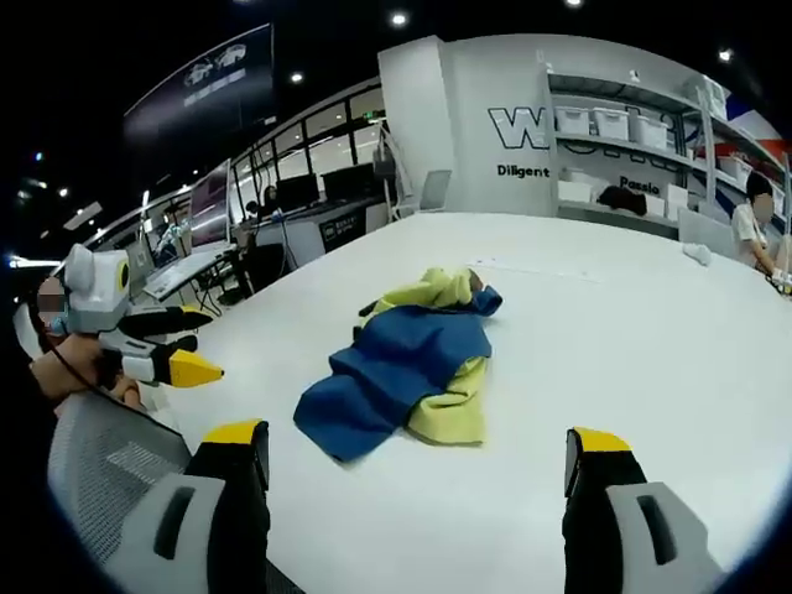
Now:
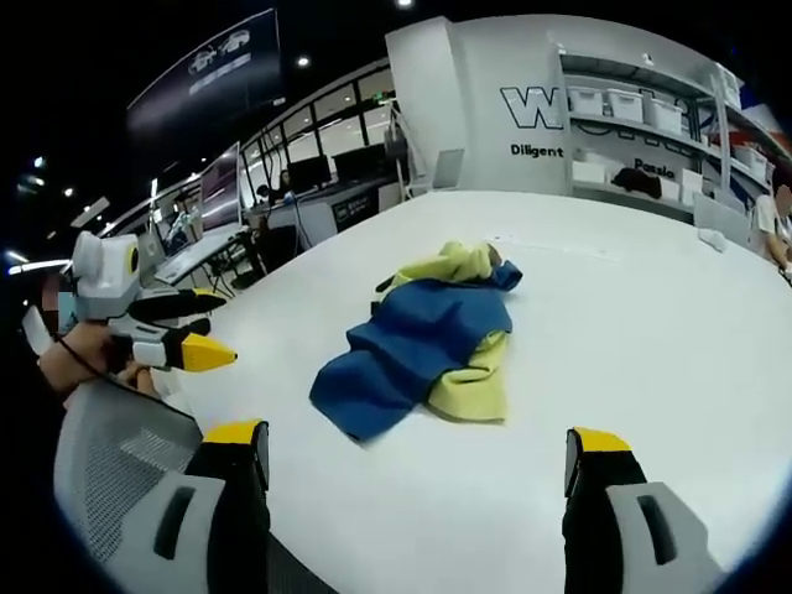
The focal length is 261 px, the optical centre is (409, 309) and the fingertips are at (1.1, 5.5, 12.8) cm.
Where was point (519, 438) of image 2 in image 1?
[499, 459]
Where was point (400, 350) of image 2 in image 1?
[381, 375]
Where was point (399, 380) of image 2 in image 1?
[379, 404]
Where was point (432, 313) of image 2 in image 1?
[413, 340]
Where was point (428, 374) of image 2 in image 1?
[408, 399]
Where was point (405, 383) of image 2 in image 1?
[385, 407]
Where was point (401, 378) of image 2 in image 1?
[382, 402]
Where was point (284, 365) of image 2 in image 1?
[268, 385]
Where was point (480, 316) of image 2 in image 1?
[460, 342]
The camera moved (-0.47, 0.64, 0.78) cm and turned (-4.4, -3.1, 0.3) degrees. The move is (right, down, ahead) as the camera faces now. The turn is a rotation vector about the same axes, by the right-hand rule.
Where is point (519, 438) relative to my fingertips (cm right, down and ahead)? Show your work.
Same point in image 1: (499, 459)
Lens distortion: too large to triangulate
Estimated depth ≈ 17.2 cm
Right of the camera ≈ 8.5 cm
Down from the camera ≈ 10.0 cm
From the fingertips = (right, down, depth) − fingertips = (8.5, 10.0, 17.2) − (1.1, 5.5, 12.8) = (7.4, 4.5, 4.4) cm
Between the fingers? no
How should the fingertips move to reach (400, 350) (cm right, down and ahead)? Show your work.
Same point in image 1: (381, 375)
Lens distortion: small
With the camera's turn undone = (381, 375) rotated by (4.4, 3.1, -0.3) degrees = (396, 354)
Disparity in x = 396 − 400 = -4 px, too small to triangulate
Estimated depth ≈ 22.5 cm
Right of the camera = (x − centre x) × depth ÷ focal length = (400 − 409) × 22.5 ÷ 261 = -0.8 cm
Down from the camera = (y − centre y) × depth ÷ focal length = (350 − 309) × 22.5 ÷ 261 = 3.5 cm
From the fingertips = (right, down, depth) − fingertips = (-0.8, 3.5, 22.5) − (1.1, 5.5, 12.8) = (-1.9, -2.0, 9.7) cm
Between the fingers? no
